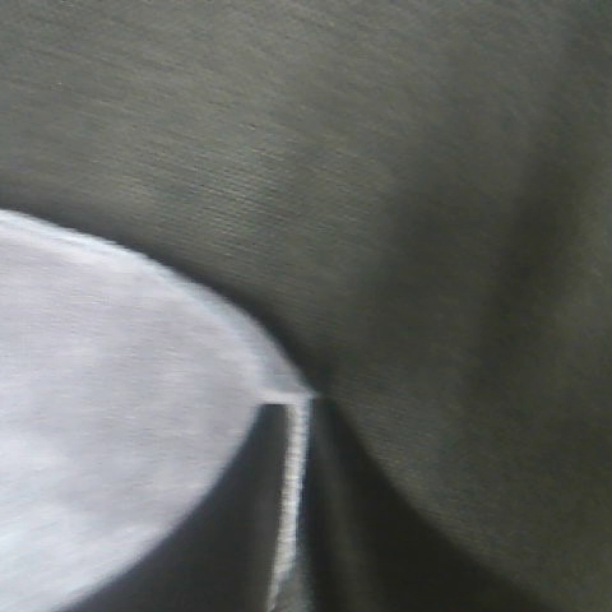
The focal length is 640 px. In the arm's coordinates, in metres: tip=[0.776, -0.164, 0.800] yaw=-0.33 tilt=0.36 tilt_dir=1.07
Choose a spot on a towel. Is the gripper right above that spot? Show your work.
Towel: pixel (42, 384)
Where the gripper would land: (281, 404)
Gap right in the picture ≈ -0.060 m
Gap up in the picture ≈ 0.006 m
Picture right, in the arm's axes = (cos(yaw), sin(yaw)) = (cos(-0.33), sin(-0.33)) = (0.946, -0.324)
Picture up, in the arm's axes = (-sin(yaw), cos(yaw)) = (0.324, 0.946)
Move = gap right * picture right + gap up * picture up = -0.060 * (0.946, -0.324) + 0.006 * (0.324, 0.946) = (-0.055, 0.025) m
New position = tip + move = (0.776, -0.164) + (-0.055, 0.025) = (0.721, -0.139) m
Length of the move = sqrt((-0.055)^2 + 0.025^2) = 0.060 m
Lined up (within 0.02 m)? 0.060 >= 0.02, so no
